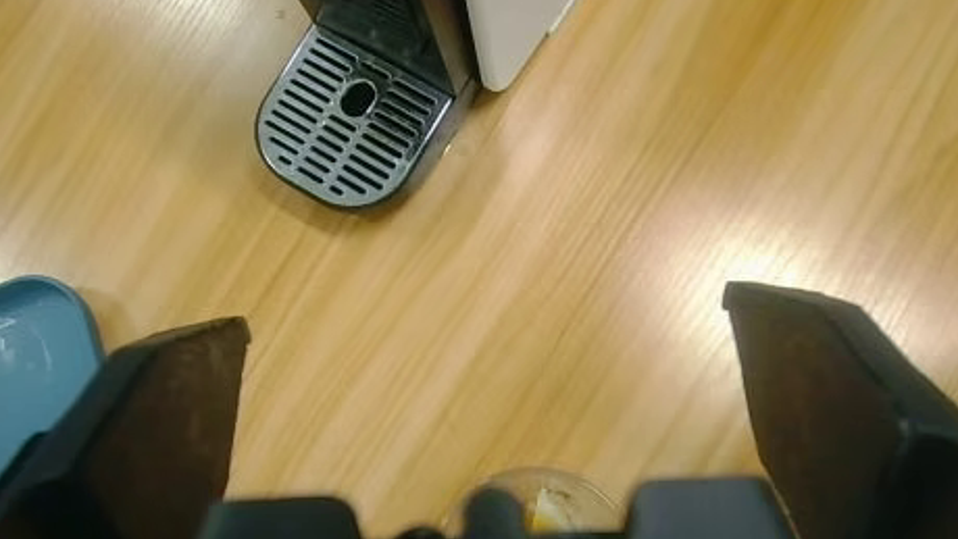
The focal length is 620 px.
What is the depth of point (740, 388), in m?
0.285
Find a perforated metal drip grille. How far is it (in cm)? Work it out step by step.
Position in the image: (346, 123)
Edges: (307, 190), (382, 60)
Apparent size = sqrt((382 - 307)**2 + (190 - 60)**2) = 150 px
Real size ~ 7.2 cm
Distance from the camera = focal length * real size / apparent size = 620 * 7.2 / 150 = 29.8 cm
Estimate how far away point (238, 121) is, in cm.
32.8
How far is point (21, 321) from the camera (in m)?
0.327
